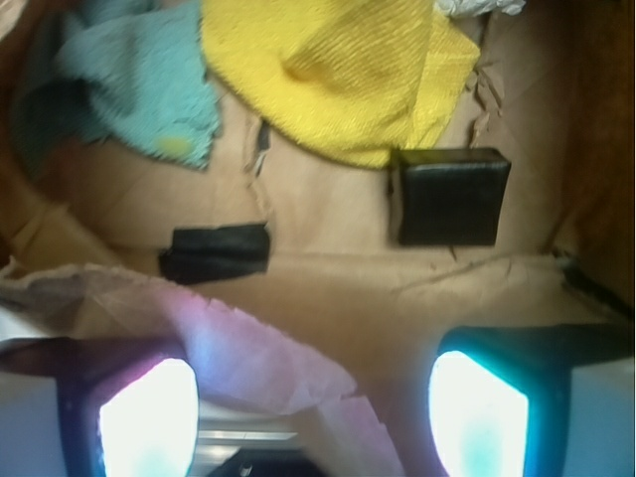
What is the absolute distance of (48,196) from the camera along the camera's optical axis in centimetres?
14.5

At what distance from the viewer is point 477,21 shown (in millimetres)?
144

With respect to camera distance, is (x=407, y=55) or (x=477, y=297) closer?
(x=407, y=55)

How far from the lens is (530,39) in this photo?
0.15 meters

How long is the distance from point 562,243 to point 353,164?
0.11m

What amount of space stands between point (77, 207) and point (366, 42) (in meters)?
0.14

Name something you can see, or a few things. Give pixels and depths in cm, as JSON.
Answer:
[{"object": "black tape strip", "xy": [214, 251], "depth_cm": 15.5}, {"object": "black box", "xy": [452, 195], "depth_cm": 13.5}, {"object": "teal cloth", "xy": [140, 89], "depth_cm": 13.6}, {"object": "yellow cloth", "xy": [338, 70], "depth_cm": 11.9}]

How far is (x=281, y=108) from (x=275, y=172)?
30 mm

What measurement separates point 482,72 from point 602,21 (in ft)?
0.22

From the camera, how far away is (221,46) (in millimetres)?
133

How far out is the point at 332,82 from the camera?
12.5 cm

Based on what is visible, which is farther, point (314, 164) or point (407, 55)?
point (314, 164)

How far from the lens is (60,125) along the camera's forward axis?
134mm

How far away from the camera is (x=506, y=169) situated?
12.9cm

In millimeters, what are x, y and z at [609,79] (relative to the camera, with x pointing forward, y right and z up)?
(139, 150, 80)

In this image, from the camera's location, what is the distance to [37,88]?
0.12m

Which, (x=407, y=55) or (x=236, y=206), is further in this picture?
(x=236, y=206)

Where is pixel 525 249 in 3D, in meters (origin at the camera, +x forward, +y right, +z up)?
(0.168, 0.118, -0.004)
